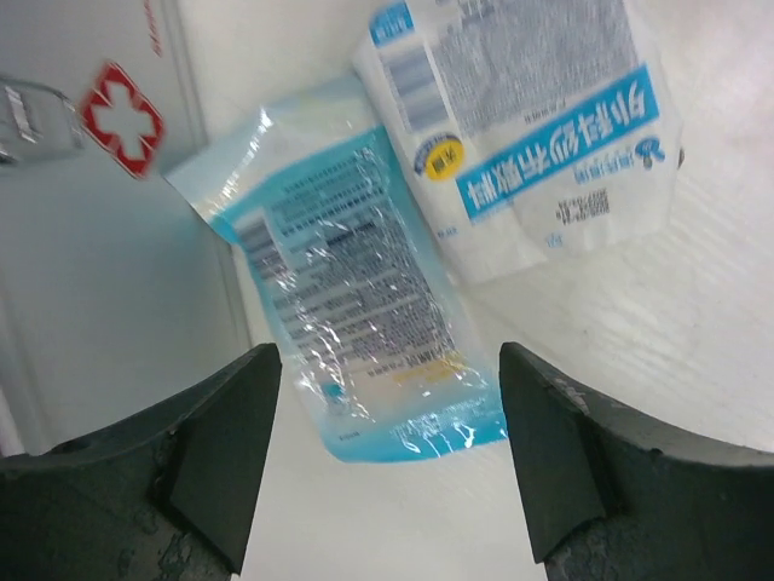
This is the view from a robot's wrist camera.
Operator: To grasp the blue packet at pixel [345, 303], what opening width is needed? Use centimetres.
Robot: Approx. 8.7cm
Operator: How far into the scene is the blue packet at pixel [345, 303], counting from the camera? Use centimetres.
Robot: Approx. 21.7cm
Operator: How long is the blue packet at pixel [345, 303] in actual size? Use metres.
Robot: Approx. 0.181m
